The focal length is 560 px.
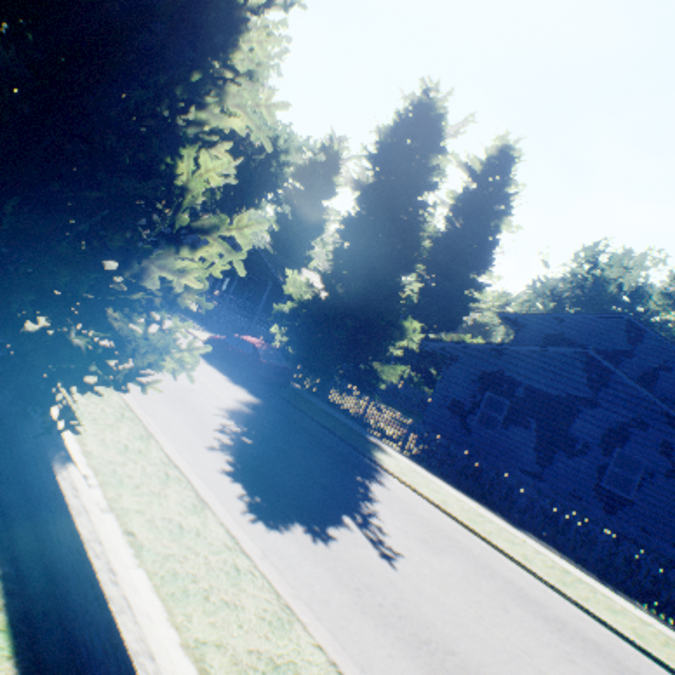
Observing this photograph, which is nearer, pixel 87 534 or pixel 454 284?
pixel 87 534

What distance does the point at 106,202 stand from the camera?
23.8 feet

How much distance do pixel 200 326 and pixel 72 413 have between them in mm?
28078

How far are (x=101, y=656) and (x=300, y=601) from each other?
12.6 feet

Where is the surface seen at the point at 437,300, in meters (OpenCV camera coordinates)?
(8.82, -3.65, 52.04)

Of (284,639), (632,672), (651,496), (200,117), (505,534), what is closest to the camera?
(284,639)

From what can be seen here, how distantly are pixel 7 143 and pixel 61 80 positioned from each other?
111 cm

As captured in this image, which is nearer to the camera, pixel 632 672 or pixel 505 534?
pixel 632 672

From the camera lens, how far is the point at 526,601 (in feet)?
41.8

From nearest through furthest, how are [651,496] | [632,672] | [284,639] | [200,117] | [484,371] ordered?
[284,639]
[200,117]
[632,672]
[651,496]
[484,371]

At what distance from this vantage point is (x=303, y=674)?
657 centimetres

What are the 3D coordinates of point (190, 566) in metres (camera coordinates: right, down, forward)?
(-1.98, 3.00, 7.52)

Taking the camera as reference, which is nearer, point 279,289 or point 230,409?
point 230,409

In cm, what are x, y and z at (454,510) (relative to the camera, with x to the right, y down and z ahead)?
(325, 486, 1713)

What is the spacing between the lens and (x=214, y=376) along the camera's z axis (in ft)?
69.7

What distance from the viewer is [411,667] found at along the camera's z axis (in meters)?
8.05

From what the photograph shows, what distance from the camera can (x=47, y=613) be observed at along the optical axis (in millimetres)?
5455

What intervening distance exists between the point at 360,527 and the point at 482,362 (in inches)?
581

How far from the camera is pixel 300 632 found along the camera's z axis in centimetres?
732

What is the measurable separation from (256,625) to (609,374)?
66.2 ft

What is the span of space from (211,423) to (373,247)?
13.2 m

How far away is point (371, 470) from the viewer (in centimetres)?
1783

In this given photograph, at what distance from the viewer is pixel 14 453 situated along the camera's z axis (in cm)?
812
